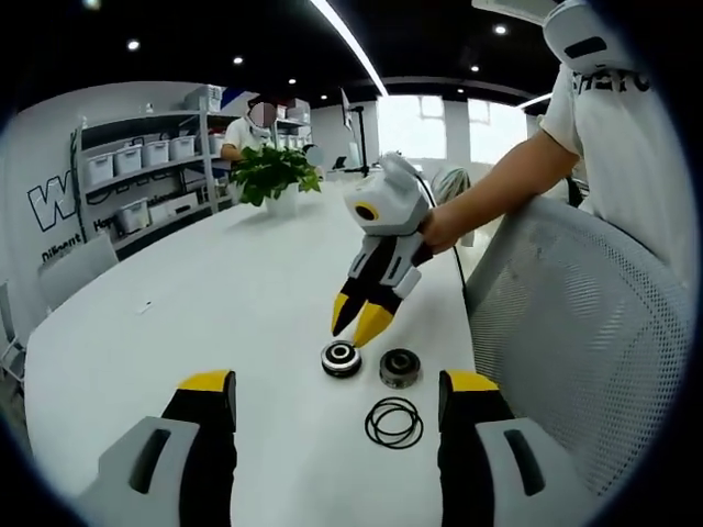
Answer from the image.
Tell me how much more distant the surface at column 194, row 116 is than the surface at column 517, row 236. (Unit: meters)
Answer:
1.49m.
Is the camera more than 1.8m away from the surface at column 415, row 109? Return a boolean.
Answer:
True
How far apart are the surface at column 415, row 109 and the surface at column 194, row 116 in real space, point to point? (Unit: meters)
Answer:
4.51m.
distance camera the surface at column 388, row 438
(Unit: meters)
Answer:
0.16m.
